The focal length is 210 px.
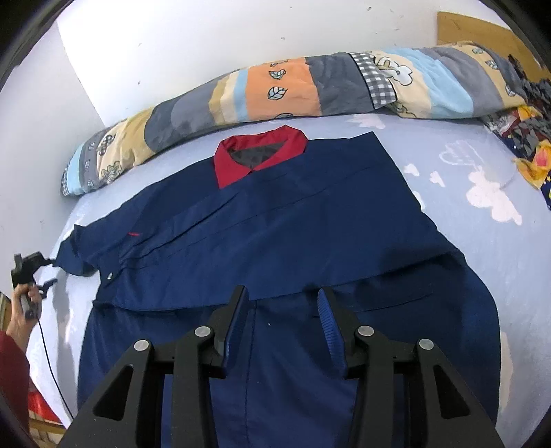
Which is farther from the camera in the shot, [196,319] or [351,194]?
[351,194]

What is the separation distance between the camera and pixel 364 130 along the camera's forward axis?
0.353 m

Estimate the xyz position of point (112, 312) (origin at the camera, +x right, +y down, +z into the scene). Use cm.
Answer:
(-24.2, 10.9, 22.2)

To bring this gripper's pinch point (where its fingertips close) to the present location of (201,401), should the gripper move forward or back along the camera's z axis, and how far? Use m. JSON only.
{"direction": "back", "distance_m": 0.087}

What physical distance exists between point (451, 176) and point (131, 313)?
0.505 m

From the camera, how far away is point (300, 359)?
154 mm

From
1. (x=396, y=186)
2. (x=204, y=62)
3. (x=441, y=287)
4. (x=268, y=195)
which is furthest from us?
(x=204, y=62)

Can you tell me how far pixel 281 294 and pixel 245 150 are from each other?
0.938ft

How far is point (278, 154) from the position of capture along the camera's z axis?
0.321 m

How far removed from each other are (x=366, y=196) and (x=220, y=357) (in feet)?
0.751

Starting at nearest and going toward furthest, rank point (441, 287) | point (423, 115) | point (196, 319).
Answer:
point (441, 287) → point (196, 319) → point (423, 115)

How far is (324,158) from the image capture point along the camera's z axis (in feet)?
0.981

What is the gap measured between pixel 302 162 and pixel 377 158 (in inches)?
4.44

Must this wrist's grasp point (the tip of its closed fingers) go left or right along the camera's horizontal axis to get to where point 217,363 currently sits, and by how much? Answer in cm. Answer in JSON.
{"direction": "left", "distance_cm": 2.3}

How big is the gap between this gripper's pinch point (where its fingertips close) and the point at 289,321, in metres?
0.062

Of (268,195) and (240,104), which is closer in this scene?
(268,195)

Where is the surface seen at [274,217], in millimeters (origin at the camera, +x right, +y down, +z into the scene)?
(-5, -24, 253)

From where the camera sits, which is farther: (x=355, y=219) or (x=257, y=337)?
(x=355, y=219)

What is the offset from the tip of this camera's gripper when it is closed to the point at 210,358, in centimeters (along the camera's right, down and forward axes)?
(-2.6, 0.8, -6.4)

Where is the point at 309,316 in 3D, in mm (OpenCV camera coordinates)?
(27, 70, 176)

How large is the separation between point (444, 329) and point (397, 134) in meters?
0.353

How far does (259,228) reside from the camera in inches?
9.81

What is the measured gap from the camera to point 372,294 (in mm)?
172

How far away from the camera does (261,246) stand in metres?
0.232

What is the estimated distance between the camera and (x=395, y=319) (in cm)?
15.2

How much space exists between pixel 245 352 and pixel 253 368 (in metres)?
0.017

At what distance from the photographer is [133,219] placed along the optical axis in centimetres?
33.7
